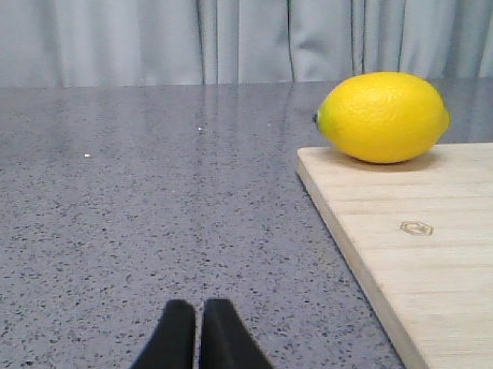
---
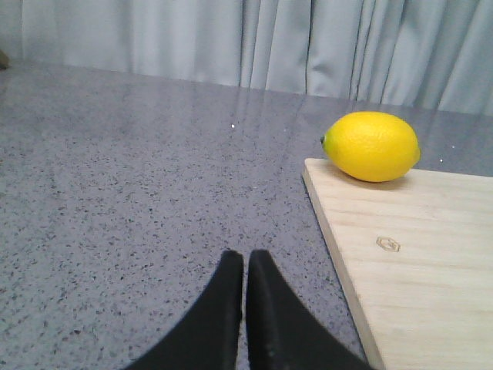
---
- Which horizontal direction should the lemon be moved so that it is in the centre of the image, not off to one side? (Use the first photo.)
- Left
